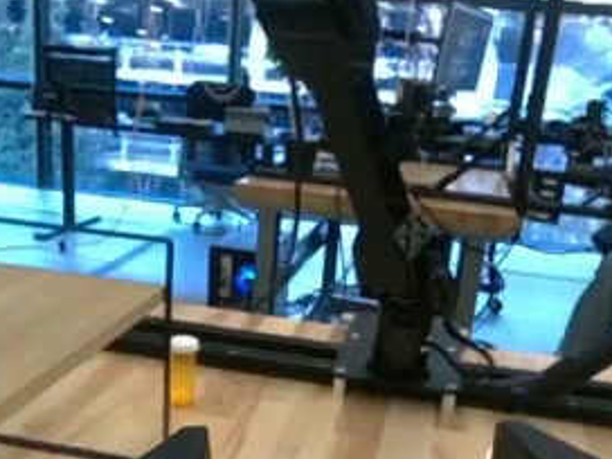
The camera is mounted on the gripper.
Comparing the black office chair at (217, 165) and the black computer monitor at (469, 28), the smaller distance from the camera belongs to the black computer monitor.
